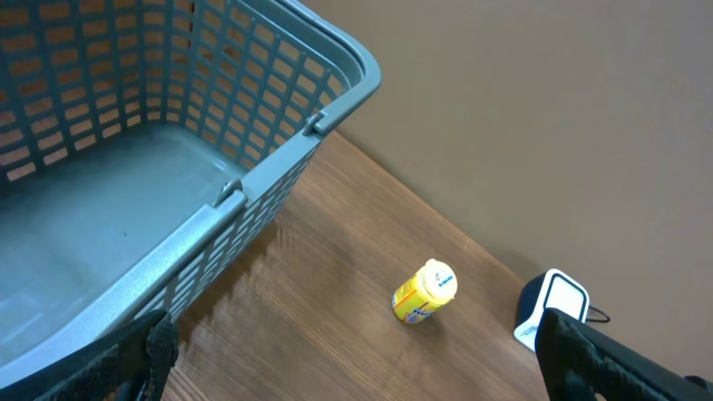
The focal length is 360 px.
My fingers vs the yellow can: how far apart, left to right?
Right 3.7 inches
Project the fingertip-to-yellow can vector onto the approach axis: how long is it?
11.9 inches
